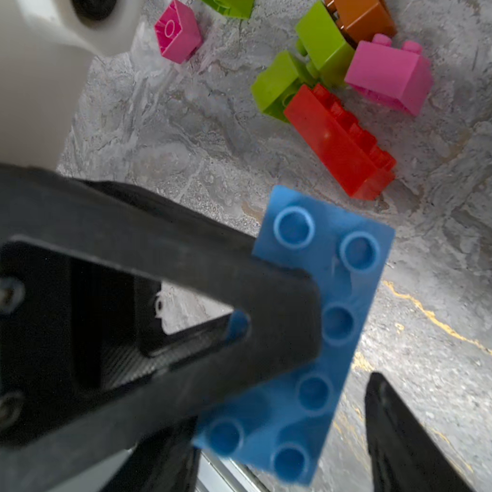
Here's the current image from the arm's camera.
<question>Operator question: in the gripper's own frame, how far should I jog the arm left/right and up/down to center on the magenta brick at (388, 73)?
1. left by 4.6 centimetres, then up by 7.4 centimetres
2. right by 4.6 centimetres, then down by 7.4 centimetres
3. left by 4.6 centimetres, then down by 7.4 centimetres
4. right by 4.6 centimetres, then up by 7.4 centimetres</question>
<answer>4. right by 4.6 centimetres, then up by 7.4 centimetres</answer>
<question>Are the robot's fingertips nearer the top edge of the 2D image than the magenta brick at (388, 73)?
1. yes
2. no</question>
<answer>2. no</answer>
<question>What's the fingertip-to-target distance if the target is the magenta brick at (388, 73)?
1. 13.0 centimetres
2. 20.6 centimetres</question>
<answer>1. 13.0 centimetres</answer>
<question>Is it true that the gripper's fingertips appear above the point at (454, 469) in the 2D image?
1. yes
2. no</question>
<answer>1. yes</answer>
